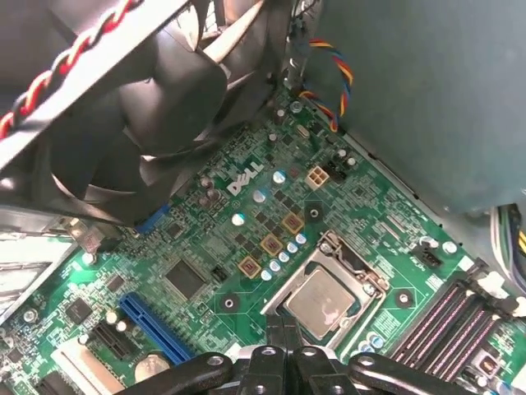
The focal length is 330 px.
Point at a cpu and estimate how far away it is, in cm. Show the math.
Position in the image: (322, 300)
Edges: (301, 284), (340, 322)
Size in pixels = sqrt((340 - 301)**2 + (322 - 284)**2) = 54 px
Physical size ~ 3.1 cm
Distance from the camera = focal length * physical size / size in pixels = 330 * 3.1 / 54 = 18.9 cm
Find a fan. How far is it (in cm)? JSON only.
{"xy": [124, 148], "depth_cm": 10.5}
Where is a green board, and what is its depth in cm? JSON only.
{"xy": [366, 206], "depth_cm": 20.2}
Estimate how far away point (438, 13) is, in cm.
10.9
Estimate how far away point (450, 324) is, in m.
0.188
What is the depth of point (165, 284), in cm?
19.1
